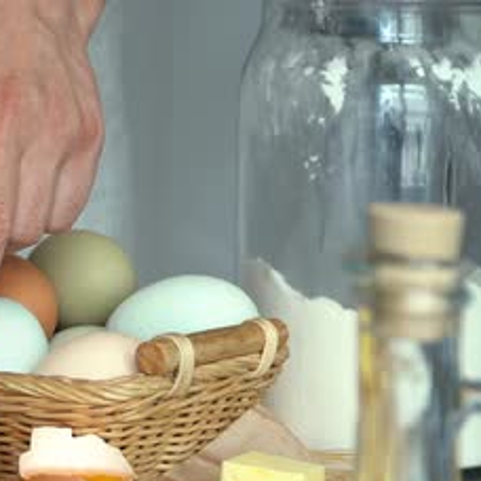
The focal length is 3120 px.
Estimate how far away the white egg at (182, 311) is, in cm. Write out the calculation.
Opposite edges: (105, 326), (253, 301)
Physical size ≈ 6.0 cm
Size in the image = √((253 − 105)² + (326 − 301)²) = 150 px
Distance = focal length × physical size ÷ size in the image = 3120 × 6.0 ÷ 150 = 124.8 cm
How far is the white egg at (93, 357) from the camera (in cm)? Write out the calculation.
Opposite edges: (40, 362), (137, 370)
Physical size ≈ 3.7 cm
Size in the image = √((137 − 40)² + (370 − 362)²) = 97 px
Distance = focal length × physical size ÷ size in the image = 3120 × 3.7 ÷ 97 = 119.0 cm
